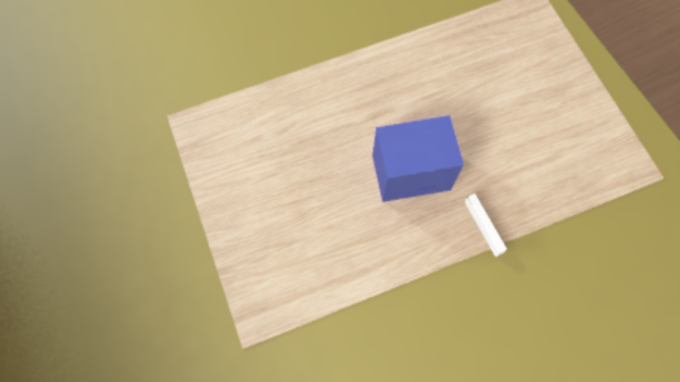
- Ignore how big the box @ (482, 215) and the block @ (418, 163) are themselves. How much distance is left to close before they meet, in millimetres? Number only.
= 20
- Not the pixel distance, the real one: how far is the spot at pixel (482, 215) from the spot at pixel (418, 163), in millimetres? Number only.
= 102
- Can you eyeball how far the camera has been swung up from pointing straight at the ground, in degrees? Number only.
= 19
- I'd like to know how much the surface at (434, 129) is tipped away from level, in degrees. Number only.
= 0
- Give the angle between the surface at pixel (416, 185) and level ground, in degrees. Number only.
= 90
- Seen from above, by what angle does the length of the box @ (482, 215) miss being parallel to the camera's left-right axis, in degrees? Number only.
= 65
